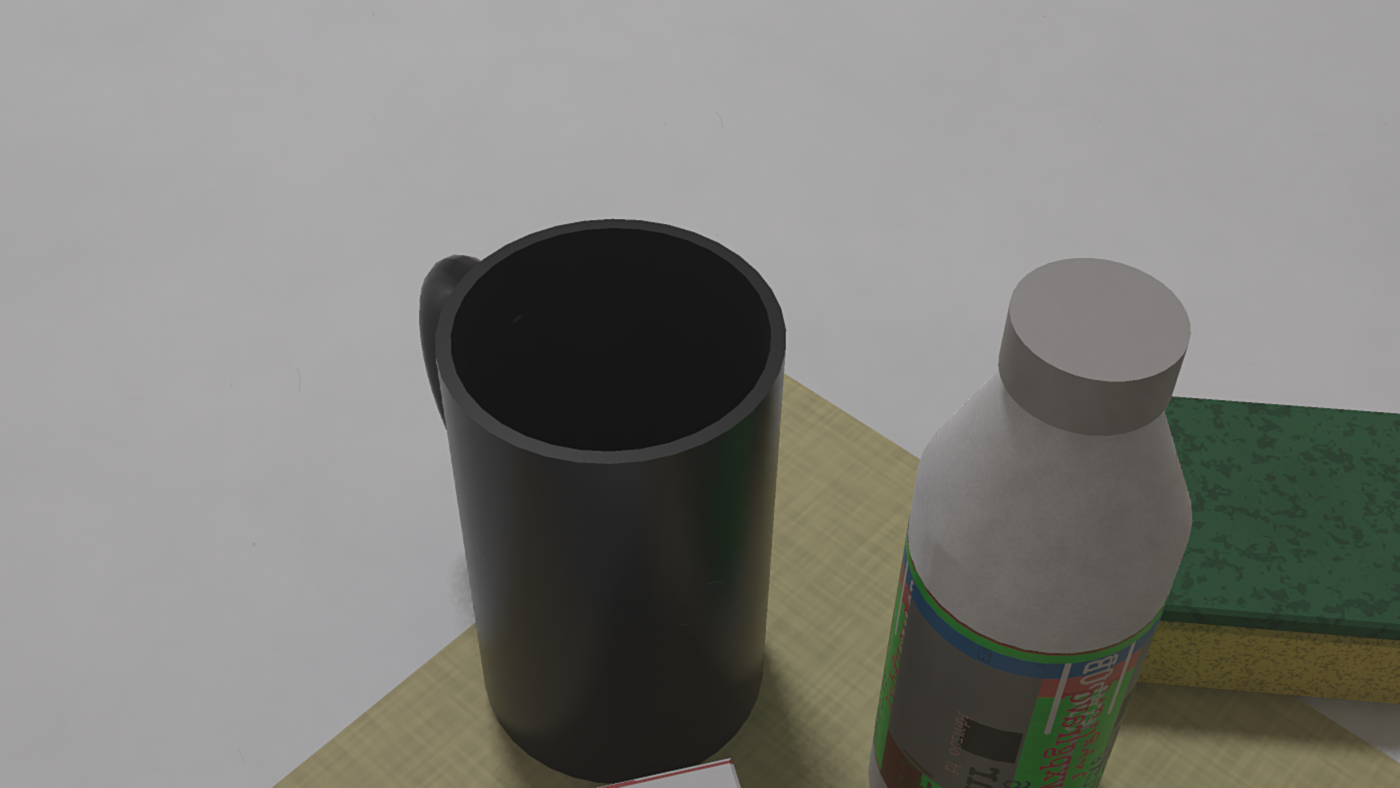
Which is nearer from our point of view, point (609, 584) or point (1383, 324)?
point (609, 584)

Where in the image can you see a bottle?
[1040,543]

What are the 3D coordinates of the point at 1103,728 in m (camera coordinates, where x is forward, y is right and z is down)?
(0.324, 0.081, 0.067)

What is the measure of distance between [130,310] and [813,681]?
23.8cm

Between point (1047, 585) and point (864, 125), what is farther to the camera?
point (864, 125)

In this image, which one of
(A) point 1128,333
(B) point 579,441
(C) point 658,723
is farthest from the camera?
(B) point 579,441

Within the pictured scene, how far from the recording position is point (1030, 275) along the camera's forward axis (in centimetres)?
27.7

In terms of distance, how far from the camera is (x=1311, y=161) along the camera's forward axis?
54.3 centimetres

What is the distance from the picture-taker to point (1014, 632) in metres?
0.295

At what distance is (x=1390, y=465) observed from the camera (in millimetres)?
405

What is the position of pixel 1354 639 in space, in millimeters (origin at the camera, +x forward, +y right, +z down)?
(377, 153, 57)

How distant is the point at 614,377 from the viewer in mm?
373

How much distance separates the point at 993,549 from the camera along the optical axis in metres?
0.286

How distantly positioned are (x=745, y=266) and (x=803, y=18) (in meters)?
0.290

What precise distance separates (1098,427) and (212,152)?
0.365m

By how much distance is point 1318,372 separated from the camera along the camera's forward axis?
47.4 centimetres

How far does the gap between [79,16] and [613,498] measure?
1.290 ft

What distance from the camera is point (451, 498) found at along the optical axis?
1.432 feet
